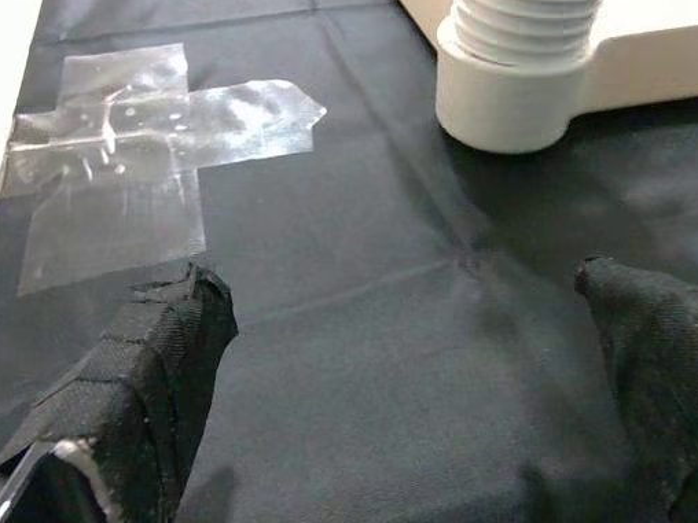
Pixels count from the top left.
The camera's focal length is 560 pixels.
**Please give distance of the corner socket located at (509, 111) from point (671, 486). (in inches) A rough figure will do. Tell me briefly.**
I'd say 6 inches.

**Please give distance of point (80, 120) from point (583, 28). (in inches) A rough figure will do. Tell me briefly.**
I'd say 8 inches.

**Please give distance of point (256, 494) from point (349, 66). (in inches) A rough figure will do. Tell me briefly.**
I'd say 8 inches.

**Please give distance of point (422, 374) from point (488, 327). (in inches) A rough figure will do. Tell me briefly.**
I'd say 1 inch.

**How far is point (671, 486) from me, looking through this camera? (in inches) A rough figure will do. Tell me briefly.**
Close to 3 inches.

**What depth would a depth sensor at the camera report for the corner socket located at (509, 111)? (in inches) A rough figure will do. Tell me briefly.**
About 8 inches.

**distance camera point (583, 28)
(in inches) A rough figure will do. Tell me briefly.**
7 inches, roughly.

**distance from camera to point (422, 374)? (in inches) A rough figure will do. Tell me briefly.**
I'd estimate 6 inches.

